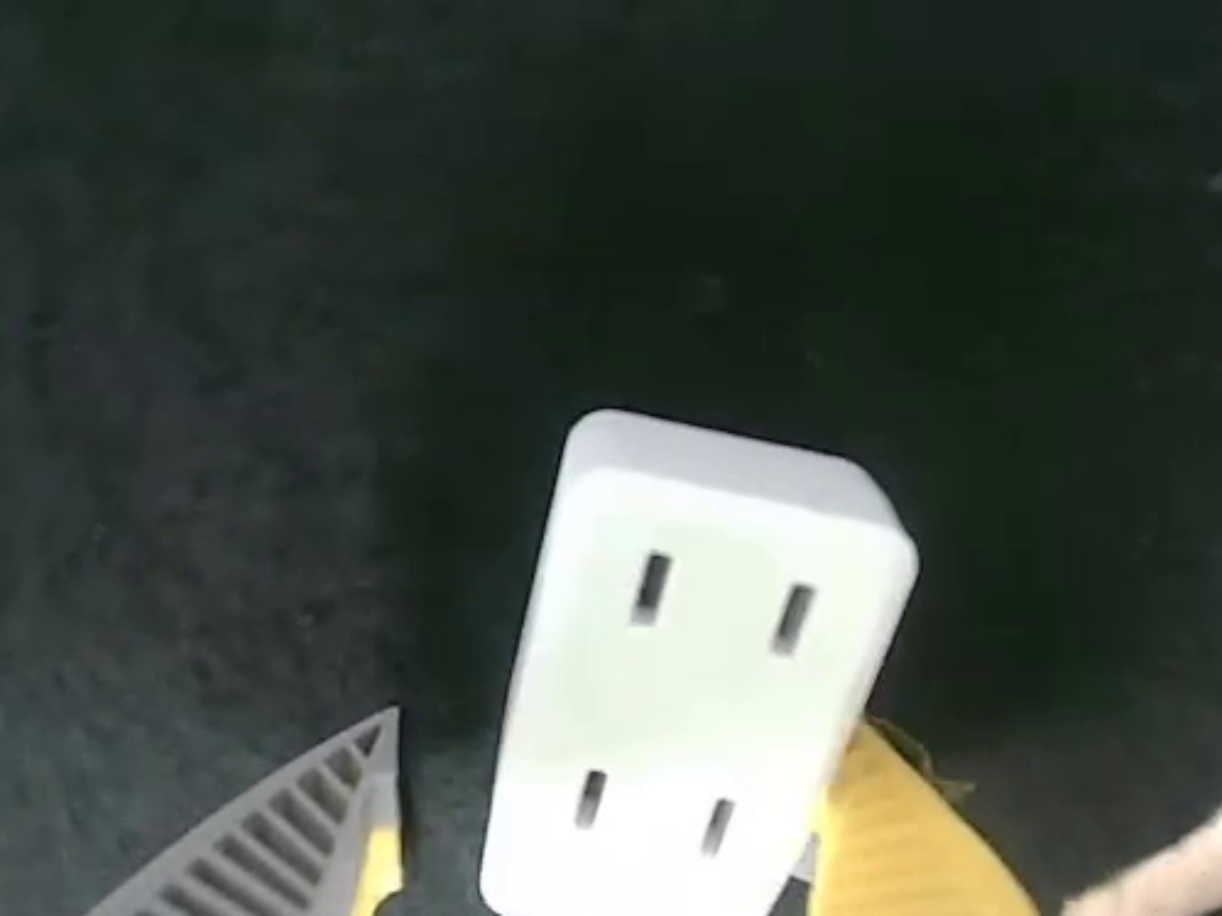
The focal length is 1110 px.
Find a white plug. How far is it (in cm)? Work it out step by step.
Location: (723, 576)
Edges: (517, 664), (844, 739)
Span in pixels = √((844 − 517)² + (739 − 664)²) = 335 px
Physical span ≈ 3.1 cm
Depth = focal length × physical span ÷ span in pixels = 1110 × 3.1 ÷ 335 = 10.3 cm
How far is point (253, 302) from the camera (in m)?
0.118
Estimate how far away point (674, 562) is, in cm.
9.7
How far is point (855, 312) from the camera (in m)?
0.111
